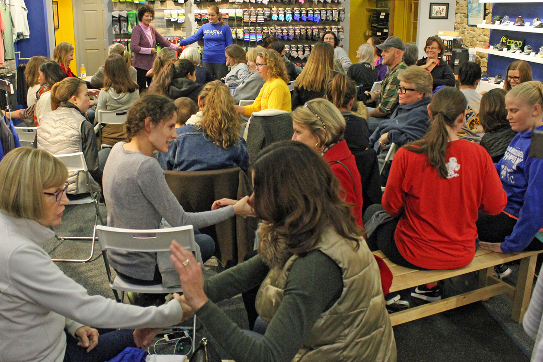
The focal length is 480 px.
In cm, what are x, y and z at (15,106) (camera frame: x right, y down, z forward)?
(-352, -103, 663)

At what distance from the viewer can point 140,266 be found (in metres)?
2.37

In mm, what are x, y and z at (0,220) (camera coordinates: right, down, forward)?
(-871, 125, 1546)

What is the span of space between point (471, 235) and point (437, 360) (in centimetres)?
69

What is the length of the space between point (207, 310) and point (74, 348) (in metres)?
0.75

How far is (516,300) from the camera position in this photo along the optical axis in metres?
2.88

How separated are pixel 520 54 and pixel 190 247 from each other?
21.1ft

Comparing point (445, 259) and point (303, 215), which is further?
point (445, 259)

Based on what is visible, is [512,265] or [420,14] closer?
[512,265]

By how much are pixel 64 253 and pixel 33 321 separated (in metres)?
2.45

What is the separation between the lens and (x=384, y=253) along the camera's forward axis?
271 cm

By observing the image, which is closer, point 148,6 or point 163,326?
point 163,326

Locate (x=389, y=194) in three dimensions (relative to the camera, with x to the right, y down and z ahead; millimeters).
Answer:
(611, 69, 2508)

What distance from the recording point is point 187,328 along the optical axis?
2734mm

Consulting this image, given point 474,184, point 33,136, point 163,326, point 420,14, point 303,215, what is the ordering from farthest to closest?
point 420,14
point 33,136
point 474,184
point 163,326
point 303,215

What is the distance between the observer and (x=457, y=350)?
8.64 feet

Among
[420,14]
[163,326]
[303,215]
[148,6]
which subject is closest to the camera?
[303,215]

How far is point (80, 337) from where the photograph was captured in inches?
70.9

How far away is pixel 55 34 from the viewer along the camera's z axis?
12218mm

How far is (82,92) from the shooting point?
3942mm

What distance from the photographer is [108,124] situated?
492 cm

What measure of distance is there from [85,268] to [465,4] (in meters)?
9.49

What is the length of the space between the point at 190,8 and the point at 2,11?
3566mm
